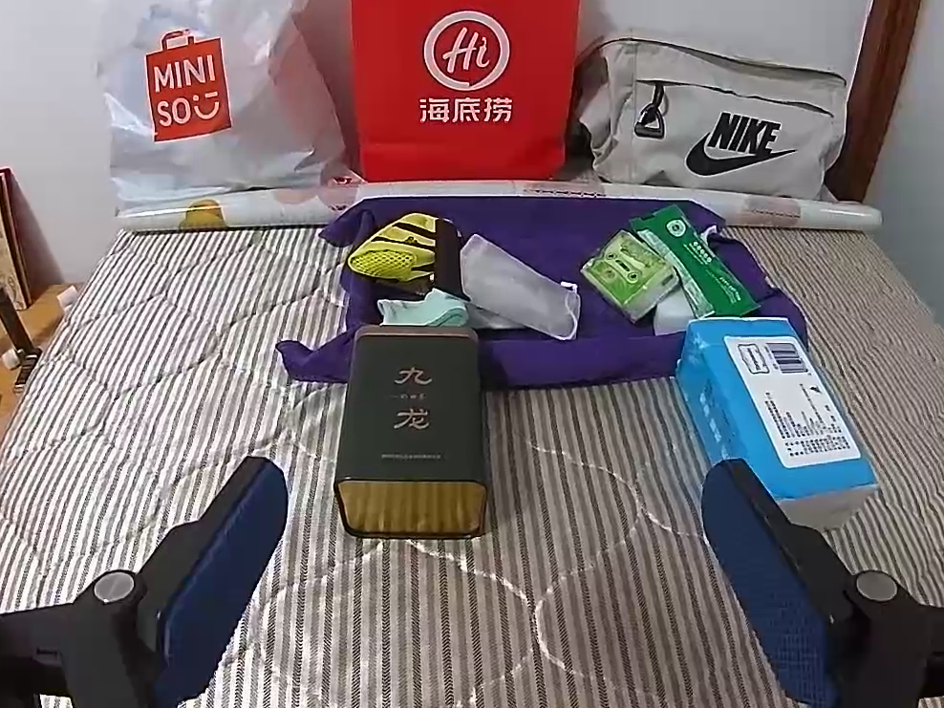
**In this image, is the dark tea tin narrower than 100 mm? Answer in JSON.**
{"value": true}

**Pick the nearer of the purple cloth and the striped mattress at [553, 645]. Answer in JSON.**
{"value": "striped mattress"}

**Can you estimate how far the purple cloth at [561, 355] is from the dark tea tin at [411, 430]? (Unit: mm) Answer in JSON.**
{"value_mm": 136}

